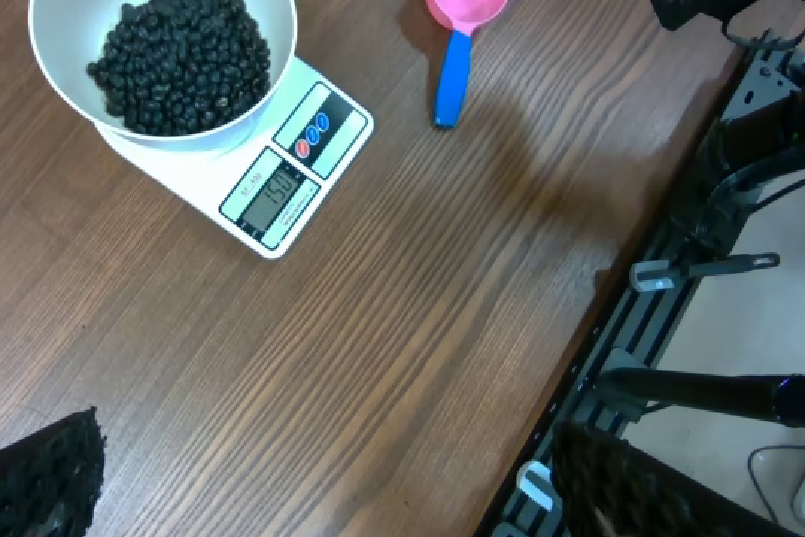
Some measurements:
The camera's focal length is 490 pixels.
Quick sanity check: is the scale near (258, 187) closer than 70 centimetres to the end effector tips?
yes
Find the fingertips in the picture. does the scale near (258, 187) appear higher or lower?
higher
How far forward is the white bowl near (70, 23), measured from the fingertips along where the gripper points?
30 centimetres
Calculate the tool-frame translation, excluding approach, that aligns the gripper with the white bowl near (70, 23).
left by 18 centimetres; up by 8 centimetres
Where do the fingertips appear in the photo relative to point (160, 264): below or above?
below
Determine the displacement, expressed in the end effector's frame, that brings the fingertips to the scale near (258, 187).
left by 6 centimetres; down by 4 centimetres; forward by 30 centimetres
